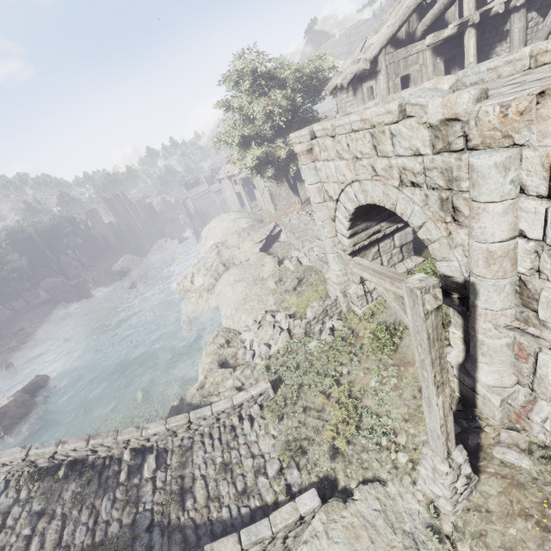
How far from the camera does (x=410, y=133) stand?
485 cm

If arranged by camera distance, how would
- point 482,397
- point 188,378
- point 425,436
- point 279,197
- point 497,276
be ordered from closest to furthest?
1. point 497,276
2. point 482,397
3. point 425,436
4. point 188,378
5. point 279,197

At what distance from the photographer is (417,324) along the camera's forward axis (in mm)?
3480

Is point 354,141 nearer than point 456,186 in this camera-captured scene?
No

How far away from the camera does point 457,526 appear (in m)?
5.01

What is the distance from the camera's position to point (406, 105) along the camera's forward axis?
484cm

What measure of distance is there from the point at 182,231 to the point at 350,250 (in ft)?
217

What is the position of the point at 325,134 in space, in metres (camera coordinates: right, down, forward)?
(1.39, -3.94, 7.71)

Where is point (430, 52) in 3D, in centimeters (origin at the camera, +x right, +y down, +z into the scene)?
(768, -1100, 1362)

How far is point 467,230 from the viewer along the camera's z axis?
4711mm

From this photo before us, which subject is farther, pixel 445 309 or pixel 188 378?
pixel 188 378

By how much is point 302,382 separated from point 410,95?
826 cm

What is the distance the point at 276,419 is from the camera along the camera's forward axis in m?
8.66

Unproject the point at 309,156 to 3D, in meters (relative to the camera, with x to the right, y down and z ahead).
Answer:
(1.03, -3.61, 8.34)

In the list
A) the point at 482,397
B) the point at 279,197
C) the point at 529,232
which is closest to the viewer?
the point at 529,232

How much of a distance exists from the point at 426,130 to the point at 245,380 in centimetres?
1017

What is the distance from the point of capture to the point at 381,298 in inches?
398

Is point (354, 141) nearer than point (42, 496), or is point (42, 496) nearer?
point (354, 141)

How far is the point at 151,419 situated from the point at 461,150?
15.1m

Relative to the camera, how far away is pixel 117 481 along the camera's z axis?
305 inches

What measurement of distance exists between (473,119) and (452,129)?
351mm

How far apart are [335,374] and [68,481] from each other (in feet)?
26.6

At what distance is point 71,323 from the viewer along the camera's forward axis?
102 feet
